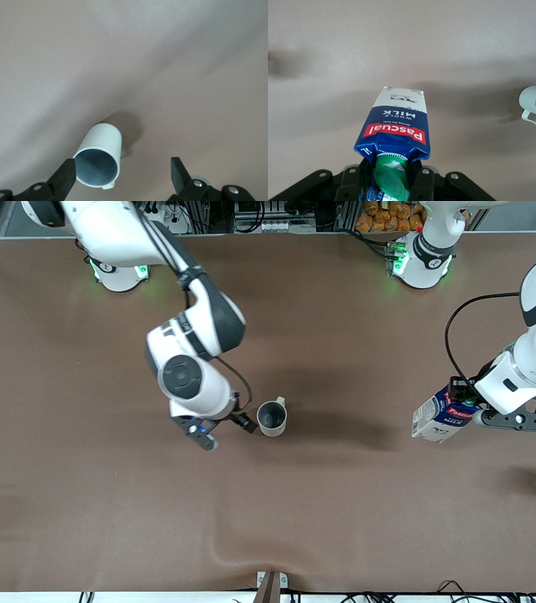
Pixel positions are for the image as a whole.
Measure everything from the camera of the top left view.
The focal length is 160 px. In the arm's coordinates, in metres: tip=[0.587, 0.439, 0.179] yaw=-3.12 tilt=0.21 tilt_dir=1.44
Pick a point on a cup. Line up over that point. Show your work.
Cup: pixel (101, 156)
Spot straight below the gripper: (131, 103)
Offset right in the picture ≈ -0.060 m
Offset up in the picture ≈ -0.096 m
Picture right, in the arm's axes = (cos(yaw), sin(yaw)) = (cos(-3.12), sin(-3.12)) = (-1.000, -0.022)
Picture up, in the arm's axes = (-sin(yaw), cos(yaw)) = (0.022, -1.000)
Move = offset right · picture right + offset up · picture up = -0.060 · (-1.000, -0.022) + (-0.096) · (0.022, -1.000) = (0.058, 0.097) m
Target = tip + move = (0.587, 0.439) + (0.058, 0.097) = (0.645, 0.536) m
Length of the move = √(0.058² + 0.097²) = 0.113 m
Already lined up (within 0.02 m)? 0.113 ≥ 0.02, so no
